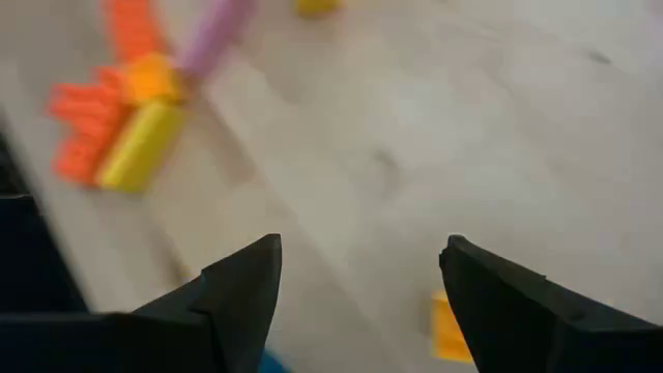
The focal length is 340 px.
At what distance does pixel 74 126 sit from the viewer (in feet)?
0.881

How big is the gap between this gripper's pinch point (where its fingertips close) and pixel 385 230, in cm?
10.5

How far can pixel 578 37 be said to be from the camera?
0.621 ft

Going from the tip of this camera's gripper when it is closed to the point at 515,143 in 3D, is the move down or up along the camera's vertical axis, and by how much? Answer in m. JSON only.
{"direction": "up", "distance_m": 0.045}

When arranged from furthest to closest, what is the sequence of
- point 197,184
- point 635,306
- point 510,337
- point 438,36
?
point 197,184 → point 438,36 → point 635,306 → point 510,337

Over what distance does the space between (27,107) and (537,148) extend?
430 millimetres

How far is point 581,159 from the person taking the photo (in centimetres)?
18.4

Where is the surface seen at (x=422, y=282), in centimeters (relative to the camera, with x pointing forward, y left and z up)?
(20.2, -5.4, -5.7)

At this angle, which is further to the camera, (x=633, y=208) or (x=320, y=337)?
(x=320, y=337)

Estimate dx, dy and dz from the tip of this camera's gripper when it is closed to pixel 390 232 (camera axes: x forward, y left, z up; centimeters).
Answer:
(10.1, -2.6, -0.9)

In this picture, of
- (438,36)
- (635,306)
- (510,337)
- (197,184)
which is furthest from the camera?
(197,184)

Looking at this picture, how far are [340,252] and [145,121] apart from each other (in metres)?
0.169

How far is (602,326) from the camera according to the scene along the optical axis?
0.053 m

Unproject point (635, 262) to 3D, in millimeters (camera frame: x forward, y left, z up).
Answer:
(173, -158, -39)

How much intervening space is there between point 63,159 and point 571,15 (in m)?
0.372

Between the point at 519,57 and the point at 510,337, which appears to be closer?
the point at 510,337

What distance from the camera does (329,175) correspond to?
225mm

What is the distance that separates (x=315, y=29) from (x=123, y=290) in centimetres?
25.0

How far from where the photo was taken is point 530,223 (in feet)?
0.618

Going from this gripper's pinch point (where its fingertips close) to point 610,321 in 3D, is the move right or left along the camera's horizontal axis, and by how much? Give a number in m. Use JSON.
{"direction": "right", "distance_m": 0.037}

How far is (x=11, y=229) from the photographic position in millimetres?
301

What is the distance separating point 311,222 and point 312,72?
105mm

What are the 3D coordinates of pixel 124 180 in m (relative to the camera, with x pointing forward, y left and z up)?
(0.252, 0.157, 0.006)

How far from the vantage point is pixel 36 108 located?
31.2 centimetres

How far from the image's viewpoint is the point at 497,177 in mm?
195

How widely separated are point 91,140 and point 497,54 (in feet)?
0.981
